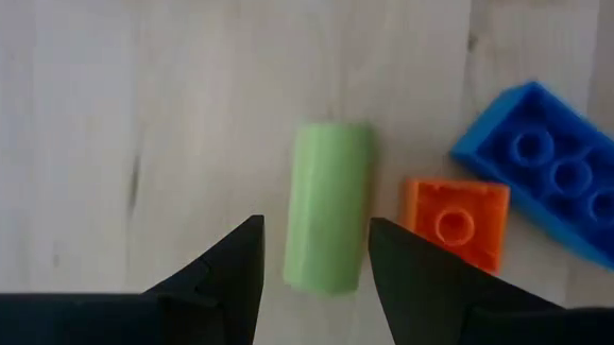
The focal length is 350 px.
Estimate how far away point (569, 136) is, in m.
0.12
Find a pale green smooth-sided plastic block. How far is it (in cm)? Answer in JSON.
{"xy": [334, 144], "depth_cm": 12.3}
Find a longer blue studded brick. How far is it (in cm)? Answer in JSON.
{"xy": [532, 148], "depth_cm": 11.8}
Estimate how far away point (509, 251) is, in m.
0.14
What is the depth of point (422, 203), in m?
0.12
